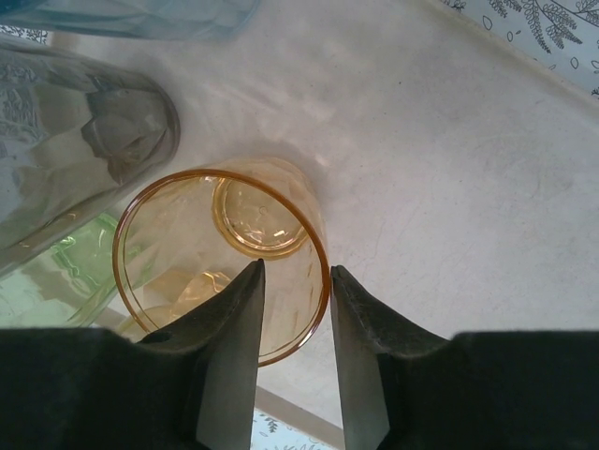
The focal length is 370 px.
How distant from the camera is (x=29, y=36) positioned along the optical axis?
0.206 metres

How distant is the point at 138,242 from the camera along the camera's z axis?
0.538 feet

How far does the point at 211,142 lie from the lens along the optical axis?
0.212 m

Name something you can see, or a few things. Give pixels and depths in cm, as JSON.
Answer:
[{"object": "green tumbler", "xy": [55, 272], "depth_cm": 25.0}, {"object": "grey tumbler", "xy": [85, 141], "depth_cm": 12.5}, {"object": "amber tumbler", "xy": [225, 234], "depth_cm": 22.1}]

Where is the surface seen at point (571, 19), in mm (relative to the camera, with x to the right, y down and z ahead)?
(129, -97, 174)

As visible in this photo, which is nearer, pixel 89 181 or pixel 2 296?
pixel 89 181

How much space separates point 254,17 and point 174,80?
5.5 centimetres

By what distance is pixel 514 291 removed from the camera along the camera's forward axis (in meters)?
0.221

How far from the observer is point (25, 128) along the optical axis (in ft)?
0.323

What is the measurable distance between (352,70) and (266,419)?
10.16 inches

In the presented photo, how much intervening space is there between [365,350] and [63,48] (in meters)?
0.233

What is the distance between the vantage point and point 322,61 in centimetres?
19.0

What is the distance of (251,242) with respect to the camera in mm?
225

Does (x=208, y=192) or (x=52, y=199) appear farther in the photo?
(x=208, y=192)

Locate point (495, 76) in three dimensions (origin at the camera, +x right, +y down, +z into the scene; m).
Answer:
(0.097, -0.074, 0.183)

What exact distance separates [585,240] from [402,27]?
15.5 cm

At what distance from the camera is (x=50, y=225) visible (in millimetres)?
117
